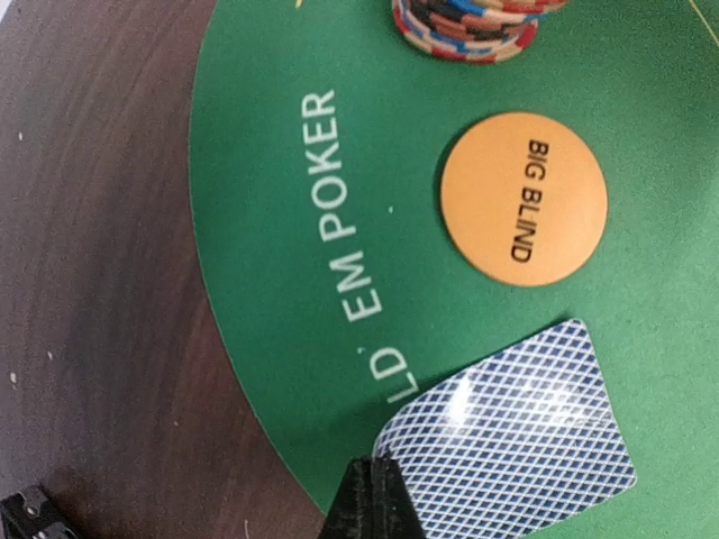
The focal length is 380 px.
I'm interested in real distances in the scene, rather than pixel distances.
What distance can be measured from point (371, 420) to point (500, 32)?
0.382 feet

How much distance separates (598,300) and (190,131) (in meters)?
0.143

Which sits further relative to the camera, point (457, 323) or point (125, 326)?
point (125, 326)

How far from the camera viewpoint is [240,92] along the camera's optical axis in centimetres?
11.1

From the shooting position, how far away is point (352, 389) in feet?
0.363

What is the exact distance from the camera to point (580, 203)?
0.094m

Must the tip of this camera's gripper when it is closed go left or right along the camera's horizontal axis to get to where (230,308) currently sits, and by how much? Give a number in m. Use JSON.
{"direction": "left", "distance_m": 0.046}

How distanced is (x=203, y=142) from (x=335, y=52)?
0.053 metres

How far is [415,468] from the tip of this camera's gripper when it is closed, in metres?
0.015

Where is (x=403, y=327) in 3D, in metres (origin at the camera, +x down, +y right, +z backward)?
(0.013, 0.009, -0.107)

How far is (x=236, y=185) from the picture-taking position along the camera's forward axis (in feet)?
0.371

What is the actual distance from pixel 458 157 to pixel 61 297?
6.90 inches

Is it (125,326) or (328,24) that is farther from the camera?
(125,326)

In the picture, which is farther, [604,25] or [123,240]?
[123,240]

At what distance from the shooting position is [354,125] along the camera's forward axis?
0.106 metres

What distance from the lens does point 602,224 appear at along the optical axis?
9.3 cm

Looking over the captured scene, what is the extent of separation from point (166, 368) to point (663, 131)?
0.191 m

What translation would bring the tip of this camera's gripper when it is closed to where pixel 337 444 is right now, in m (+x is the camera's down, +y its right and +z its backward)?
(0.000, -0.011, -0.019)

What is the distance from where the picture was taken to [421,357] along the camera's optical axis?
4.20 inches

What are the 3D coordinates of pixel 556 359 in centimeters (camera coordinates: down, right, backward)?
(2.3, 5.3, -9.8)

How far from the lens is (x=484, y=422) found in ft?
0.328

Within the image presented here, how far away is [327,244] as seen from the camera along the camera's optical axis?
4.30 inches

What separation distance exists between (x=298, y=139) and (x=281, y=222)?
2.6 cm

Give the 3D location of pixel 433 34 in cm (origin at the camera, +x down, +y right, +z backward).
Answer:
(-6.8, 1.7, -8.9)

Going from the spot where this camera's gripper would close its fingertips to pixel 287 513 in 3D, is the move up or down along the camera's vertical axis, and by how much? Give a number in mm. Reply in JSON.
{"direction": "down", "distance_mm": 34}
